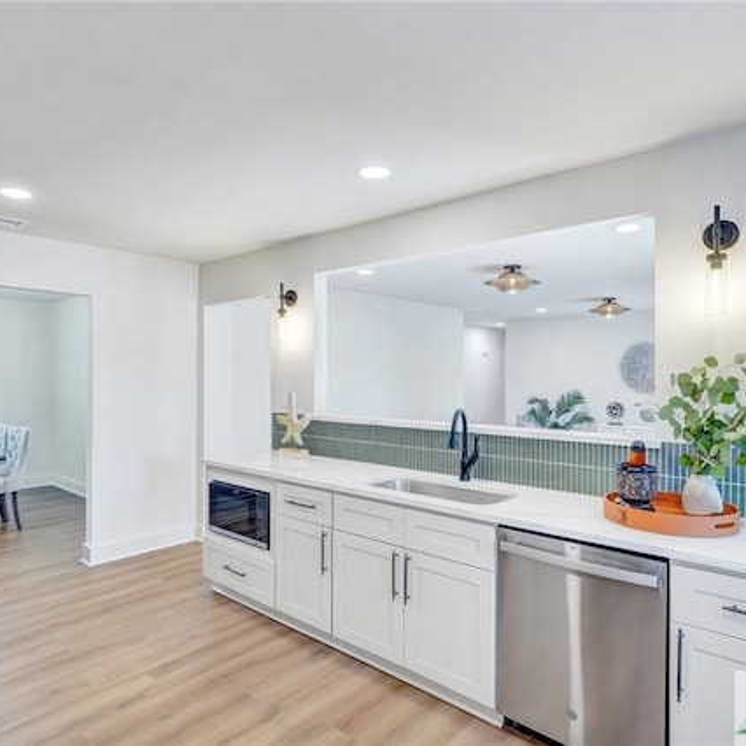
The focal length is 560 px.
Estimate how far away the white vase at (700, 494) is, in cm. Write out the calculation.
Opposite edges: (681, 499), (723, 499)
Real size ≈ 15.1 cm
Apparent size = 723 − 681 = 42 px
Depth = focal length × real size / apparent size = 560 × 15.1 / 42 = 201.3 cm
